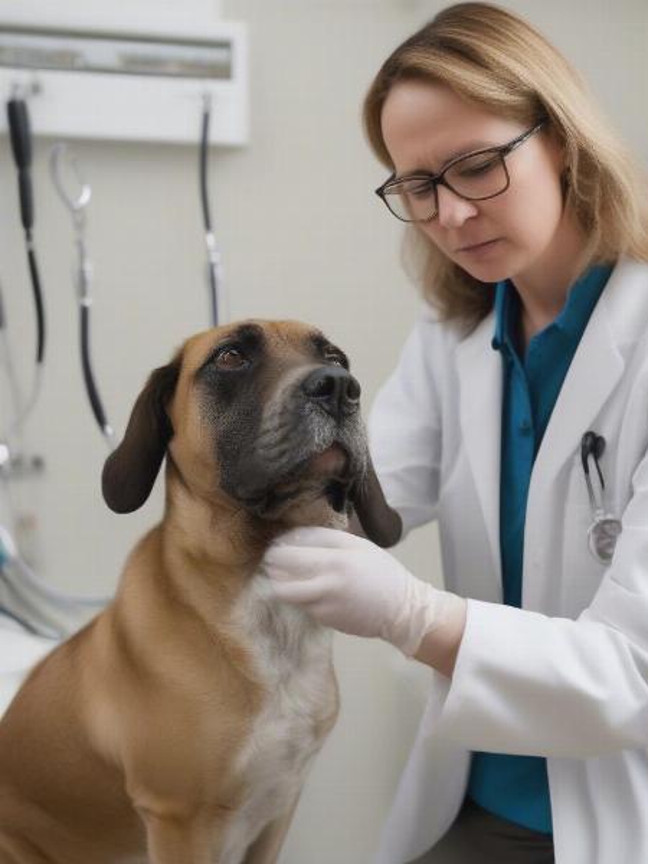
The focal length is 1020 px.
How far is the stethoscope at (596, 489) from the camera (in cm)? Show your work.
Edge pixels: (593, 431), (607, 564)
Physical size ≈ 14.7 cm
Size in pixels = √((607 − 593)² + (564 − 431)²) = 134 px
Distance from the camera = focal length × physical size ÷ size in pixels = 1020 × 14.7 ÷ 134 = 111.9 cm
